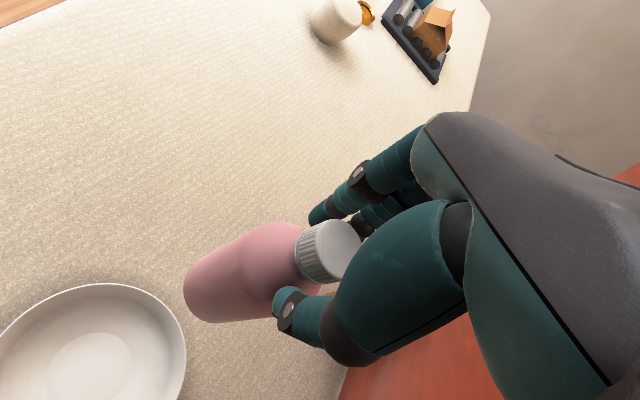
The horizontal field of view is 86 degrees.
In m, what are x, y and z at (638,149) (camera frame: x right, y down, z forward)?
(2.205, -0.350, 2.382)

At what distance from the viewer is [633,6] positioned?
187.6 centimetres

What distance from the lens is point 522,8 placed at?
6.812ft

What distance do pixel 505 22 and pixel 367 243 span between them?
2.62 meters

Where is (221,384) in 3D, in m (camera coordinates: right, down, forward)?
(-0.131, 0.246, 0.458)

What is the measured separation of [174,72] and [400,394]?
58.6 centimetres

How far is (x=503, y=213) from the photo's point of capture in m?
0.07

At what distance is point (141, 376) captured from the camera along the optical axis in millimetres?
402

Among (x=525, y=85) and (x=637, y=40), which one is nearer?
(x=637, y=40)

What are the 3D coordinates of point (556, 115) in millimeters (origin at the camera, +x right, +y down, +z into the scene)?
(1674, -598, 2436)

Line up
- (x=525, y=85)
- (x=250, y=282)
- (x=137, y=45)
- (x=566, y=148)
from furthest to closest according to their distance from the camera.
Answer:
(x=566, y=148)
(x=525, y=85)
(x=137, y=45)
(x=250, y=282)

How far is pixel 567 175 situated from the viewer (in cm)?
6.9

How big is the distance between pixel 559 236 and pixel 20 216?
505 mm

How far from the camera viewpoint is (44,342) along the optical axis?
1.186 feet

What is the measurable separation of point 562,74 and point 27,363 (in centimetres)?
284.0

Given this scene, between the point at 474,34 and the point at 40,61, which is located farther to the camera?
the point at 474,34

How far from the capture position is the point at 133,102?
50.8cm

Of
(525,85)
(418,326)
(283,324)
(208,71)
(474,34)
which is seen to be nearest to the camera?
(418,326)

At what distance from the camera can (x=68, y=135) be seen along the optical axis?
44.4 cm

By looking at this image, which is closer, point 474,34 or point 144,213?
point 144,213

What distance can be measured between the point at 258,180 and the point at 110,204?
0.23 metres

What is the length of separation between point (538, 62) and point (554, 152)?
755mm

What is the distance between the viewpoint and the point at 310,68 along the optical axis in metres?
0.77
